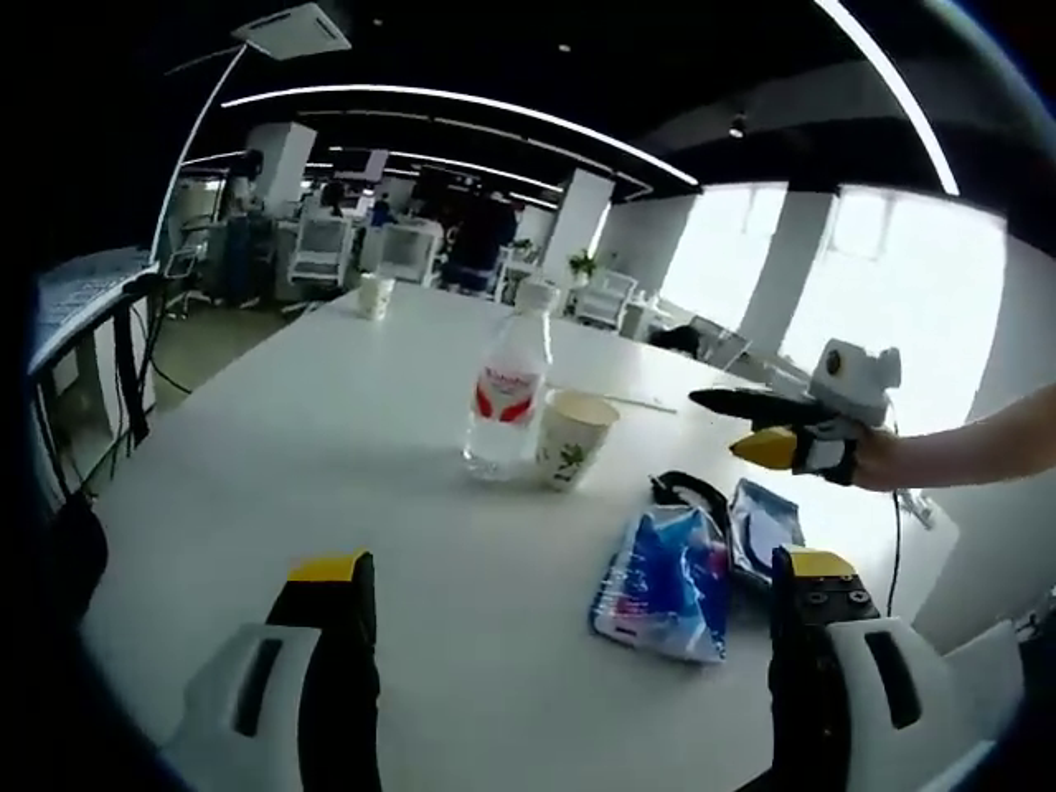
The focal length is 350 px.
the paper cup at pixel (570,449) grip opening = 6 centimeters
length of the paper cup at pixel (570,449) = 10 centimeters
closer to camera (the crinkled blue plastic packet at pixel (662,601) vs the small cup at pixel (375,289)) = The crinkled blue plastic packet
